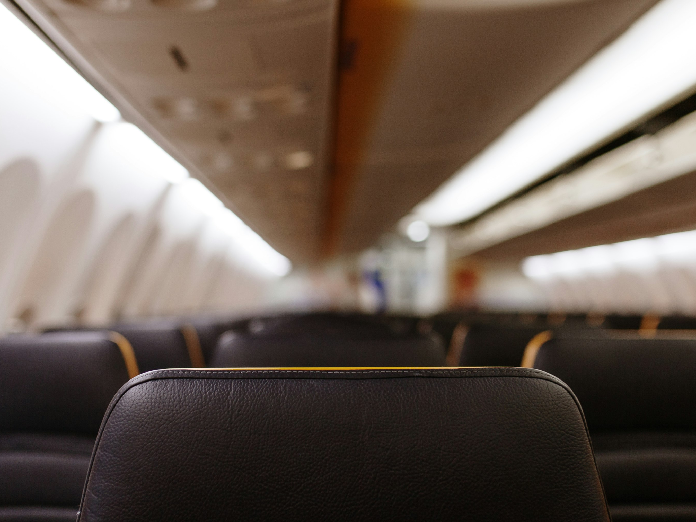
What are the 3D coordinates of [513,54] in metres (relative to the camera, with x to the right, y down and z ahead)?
(1.27, -1.59, 4.48)

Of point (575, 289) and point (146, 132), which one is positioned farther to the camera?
point (575, 289)

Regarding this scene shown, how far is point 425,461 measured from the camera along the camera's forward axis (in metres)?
0.87

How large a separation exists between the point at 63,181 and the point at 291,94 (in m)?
2.19

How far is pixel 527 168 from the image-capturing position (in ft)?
30.5

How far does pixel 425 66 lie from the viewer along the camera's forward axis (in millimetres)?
4694

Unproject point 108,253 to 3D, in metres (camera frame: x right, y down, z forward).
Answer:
(-3.02, -0.10, 7.20)

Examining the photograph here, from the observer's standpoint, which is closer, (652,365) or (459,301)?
(652,365)

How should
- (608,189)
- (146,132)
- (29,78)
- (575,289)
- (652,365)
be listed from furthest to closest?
(575,289), (608,189), (146,132), (29,78), (652,365)

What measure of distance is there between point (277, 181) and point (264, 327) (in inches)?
106

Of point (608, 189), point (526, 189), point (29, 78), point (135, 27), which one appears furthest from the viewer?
point (526, 189)

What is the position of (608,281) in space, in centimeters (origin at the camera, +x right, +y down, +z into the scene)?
(774, 61, 1709)

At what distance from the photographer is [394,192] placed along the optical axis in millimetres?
10111

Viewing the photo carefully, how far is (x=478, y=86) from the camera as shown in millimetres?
5147

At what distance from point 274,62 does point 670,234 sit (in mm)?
10609

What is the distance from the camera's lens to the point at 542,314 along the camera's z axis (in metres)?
11.4

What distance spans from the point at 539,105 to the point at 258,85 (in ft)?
12.8

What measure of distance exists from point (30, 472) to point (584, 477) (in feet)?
5.37

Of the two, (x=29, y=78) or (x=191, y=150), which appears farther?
(x=191, y=150)

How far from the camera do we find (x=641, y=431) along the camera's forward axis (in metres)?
1.86

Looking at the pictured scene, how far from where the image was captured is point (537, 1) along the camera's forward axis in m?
3.78

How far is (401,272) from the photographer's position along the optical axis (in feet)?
78.3

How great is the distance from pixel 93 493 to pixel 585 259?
61.3 ft
